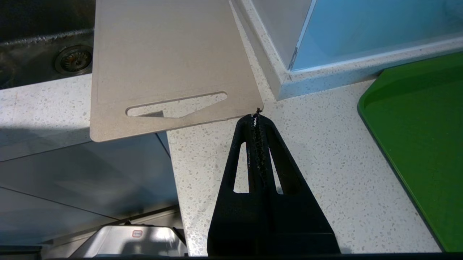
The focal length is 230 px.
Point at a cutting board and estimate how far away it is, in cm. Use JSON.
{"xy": [171, 58], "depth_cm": 39.0}
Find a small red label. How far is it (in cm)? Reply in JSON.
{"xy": [137, 233], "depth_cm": 84.3}
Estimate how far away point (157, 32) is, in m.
0.414
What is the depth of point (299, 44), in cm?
28.3
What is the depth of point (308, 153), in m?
0.324
